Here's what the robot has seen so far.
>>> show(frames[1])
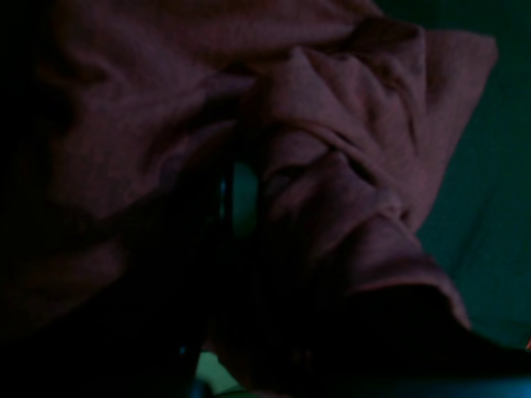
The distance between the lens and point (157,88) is 10.2 cm.
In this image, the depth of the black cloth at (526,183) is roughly 28.2 cm.
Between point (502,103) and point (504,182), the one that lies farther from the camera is point (504,182).
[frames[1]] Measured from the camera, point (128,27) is 9.4 cm away.
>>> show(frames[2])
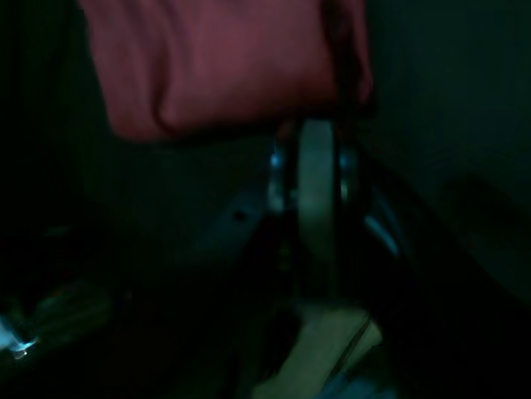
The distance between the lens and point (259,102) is 23.2 cm.
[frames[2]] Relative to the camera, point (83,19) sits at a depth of 39.2 cm.
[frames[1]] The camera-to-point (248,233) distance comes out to 9.1 cm.
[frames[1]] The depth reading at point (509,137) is 23.7 cm.
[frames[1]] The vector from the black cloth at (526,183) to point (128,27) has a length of 34.1 cm.
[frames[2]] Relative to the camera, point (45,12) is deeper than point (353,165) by 35.9 cm.
